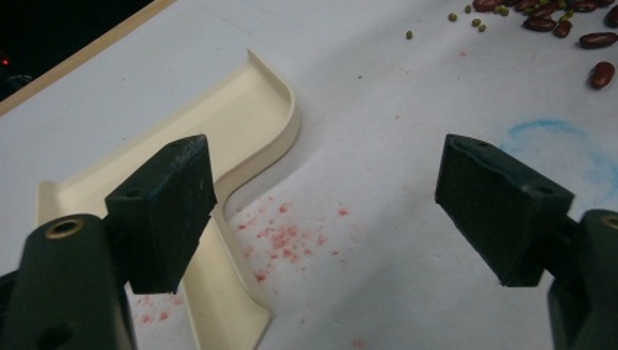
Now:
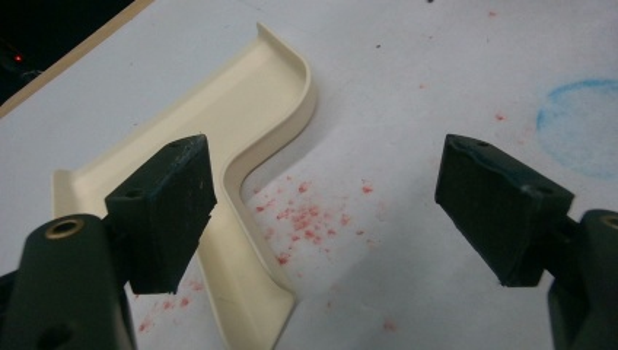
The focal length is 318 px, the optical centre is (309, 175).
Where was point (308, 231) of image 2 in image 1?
[286, 250]
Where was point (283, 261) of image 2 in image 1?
[261, 278]
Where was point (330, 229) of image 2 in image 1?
[307, 249]
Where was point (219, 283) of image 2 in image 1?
[198, 298]
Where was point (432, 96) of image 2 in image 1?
[406, 127]
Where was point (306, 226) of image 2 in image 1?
[285, 245]
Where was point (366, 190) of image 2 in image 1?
[342, 212]
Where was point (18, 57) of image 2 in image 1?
[5, 61]
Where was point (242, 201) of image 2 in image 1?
[225, 219]
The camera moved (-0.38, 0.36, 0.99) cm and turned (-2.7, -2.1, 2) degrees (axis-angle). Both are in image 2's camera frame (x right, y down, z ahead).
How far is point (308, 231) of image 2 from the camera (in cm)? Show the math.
Same point in image 1: (286, 250)
Lens distortion: small
With the camera's turn undone = (286, 250) rotated by (2.7, 2.1, -2) degrees = (300, 235)
Disparity in x = 300 - 308 = -8 px, too small to triangulate
Depth ≈ 14.9 cm
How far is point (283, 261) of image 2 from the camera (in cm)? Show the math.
Same point in image 1: (261, 278)
Lens distortion: small
With the camera's turn undone = (261, 278) rotated by (2.7, 2.1, -2) degrees = (277, 263)
Disparity in x = 277 - 283 = -6 px, too small to triangulate
Depth ≈ 14.6 cm
